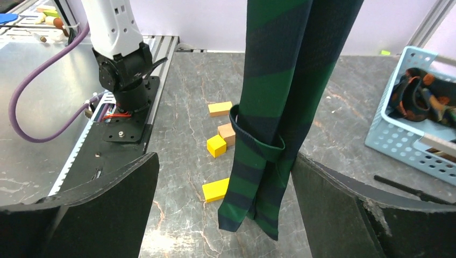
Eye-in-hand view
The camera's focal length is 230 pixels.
(1) When adding a border on one side to centre the blue basket near <401, 138>, which side is left without a border, left or right?
[1] left [2] right
Solution: 1
(2) To back away from the blue basket near <401, 138>, should the gripper move toward the left or right side of the image?
[1] right [2] left
Solution: 2
